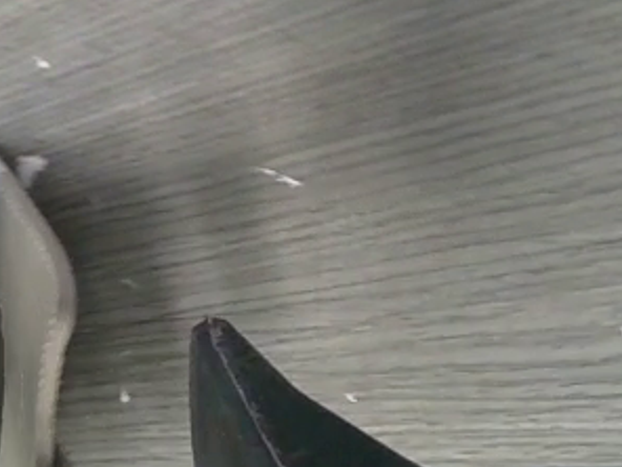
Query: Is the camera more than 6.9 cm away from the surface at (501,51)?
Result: yes
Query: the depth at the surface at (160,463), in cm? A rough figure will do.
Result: 23 cm
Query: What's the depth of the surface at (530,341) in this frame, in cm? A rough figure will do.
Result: 19 cm
